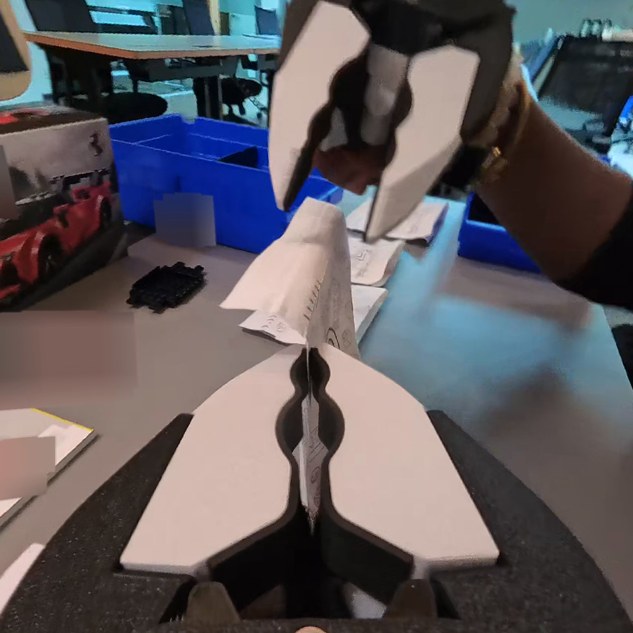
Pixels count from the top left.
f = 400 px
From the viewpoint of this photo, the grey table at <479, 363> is 37.2 cm away.
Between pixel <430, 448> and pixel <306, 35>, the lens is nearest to pixel <430, 448>.
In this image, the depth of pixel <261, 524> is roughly 6.5 cm.
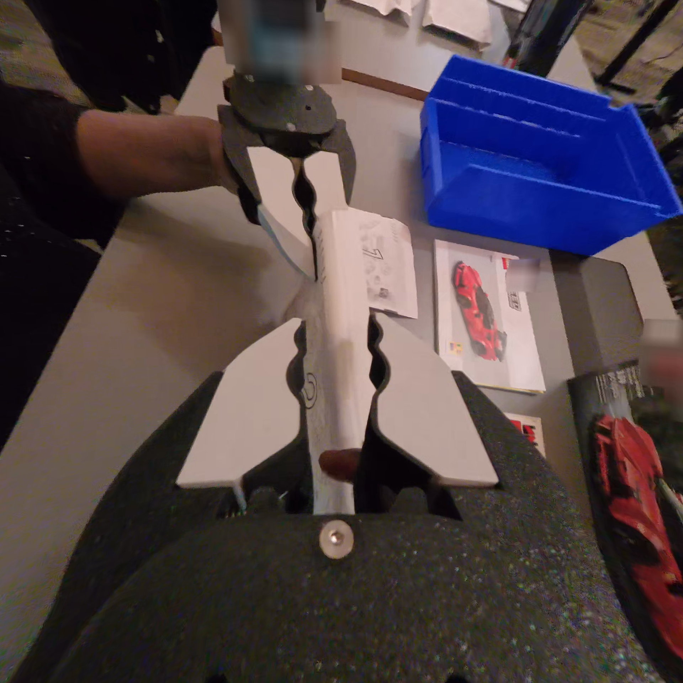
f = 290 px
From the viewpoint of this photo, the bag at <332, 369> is 15.0 cm away.
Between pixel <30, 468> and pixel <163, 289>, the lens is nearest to pixel <30, 468>.
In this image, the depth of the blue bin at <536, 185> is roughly 32.0 cm.
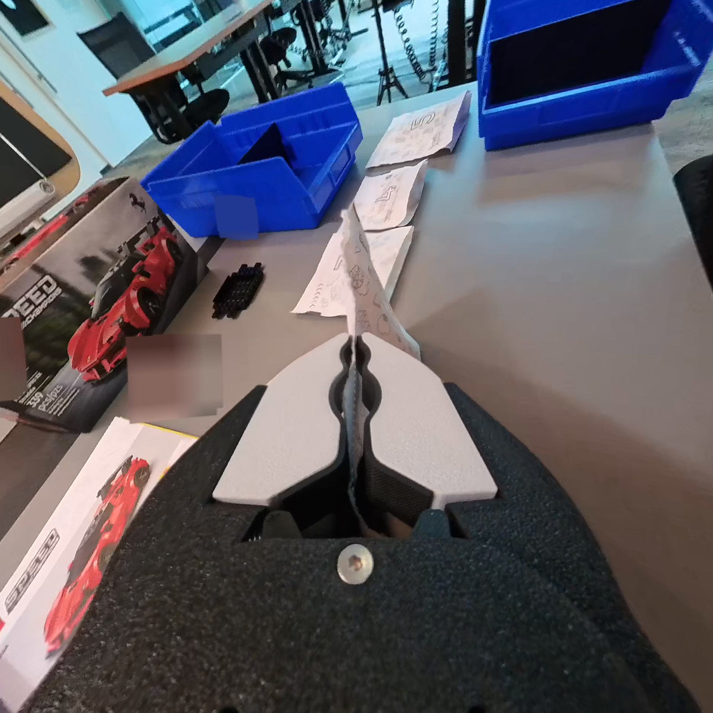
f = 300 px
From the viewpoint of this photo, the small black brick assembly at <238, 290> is 40.3 cm away.
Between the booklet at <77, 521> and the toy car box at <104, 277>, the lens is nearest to the booklet.
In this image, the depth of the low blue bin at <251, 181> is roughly 38.4 cm.
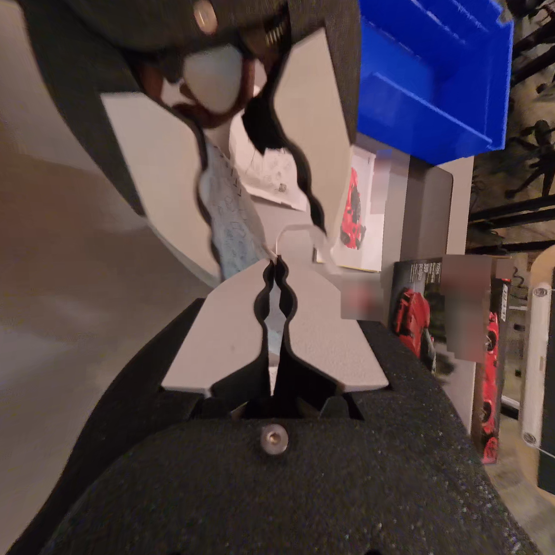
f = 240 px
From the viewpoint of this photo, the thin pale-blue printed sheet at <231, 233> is 14.7 cm away.
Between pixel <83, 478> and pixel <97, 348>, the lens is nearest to pixel <83, 478>.
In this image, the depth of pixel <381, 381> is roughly 6.5 cm.
